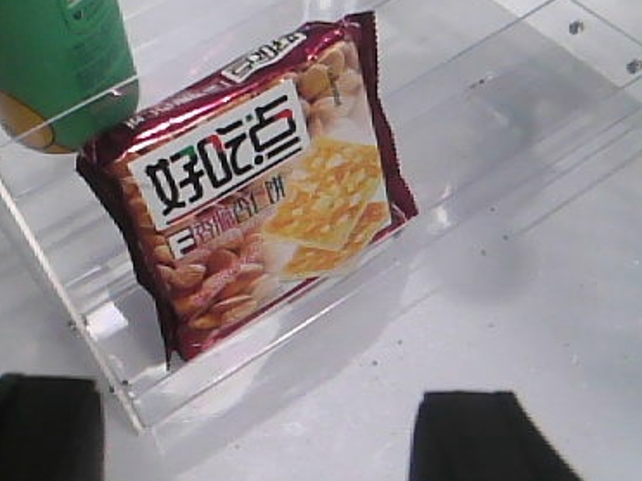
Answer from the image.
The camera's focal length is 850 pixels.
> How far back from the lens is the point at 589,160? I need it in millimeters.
It's 489 mm away.
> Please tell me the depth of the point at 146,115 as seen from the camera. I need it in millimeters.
About 346 mm.
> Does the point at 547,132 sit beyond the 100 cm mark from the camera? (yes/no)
no
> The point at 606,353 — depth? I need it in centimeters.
That's 41.7 cm.
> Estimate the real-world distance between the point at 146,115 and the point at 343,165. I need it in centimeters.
roughly 9.7 cm
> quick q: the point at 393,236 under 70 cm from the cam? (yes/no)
yes
